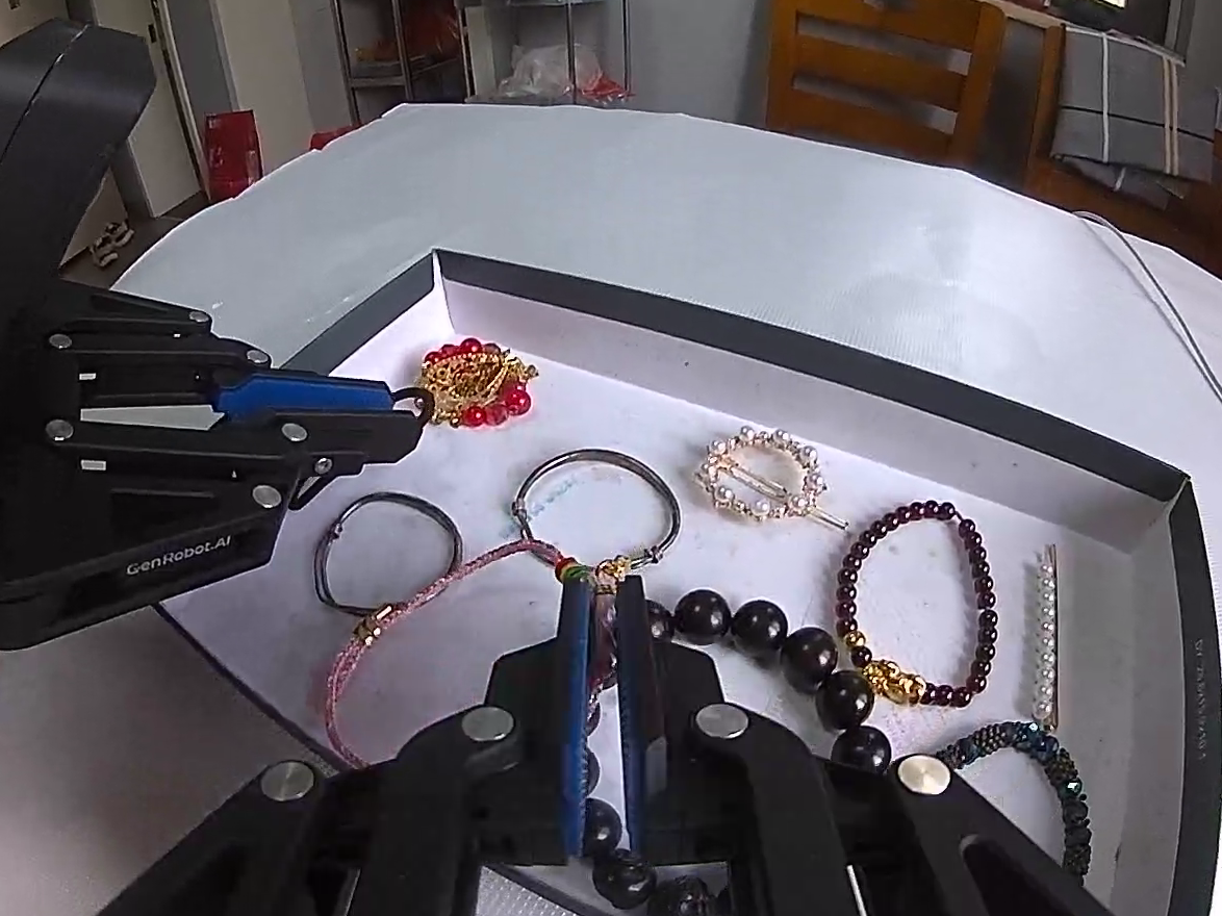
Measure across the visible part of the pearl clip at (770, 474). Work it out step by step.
Physical span ≈ 4.0 cm
Endpoints: (699, 467), (824, 481)
Apparent span = √((824 - 699)² + (481 - 467)²) = 126 px
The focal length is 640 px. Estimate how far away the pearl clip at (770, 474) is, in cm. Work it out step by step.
Depth = focal length · physical span / apparent span = 640 · 4.0 / 126 = 20.3 cm
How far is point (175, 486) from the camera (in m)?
0.113
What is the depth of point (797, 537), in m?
0.185
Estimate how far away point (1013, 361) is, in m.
0.248
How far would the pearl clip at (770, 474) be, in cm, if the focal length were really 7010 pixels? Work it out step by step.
Depth = focal length · physical span / apparent span = 7010 · 4.0 / 126 = 222.5 cm
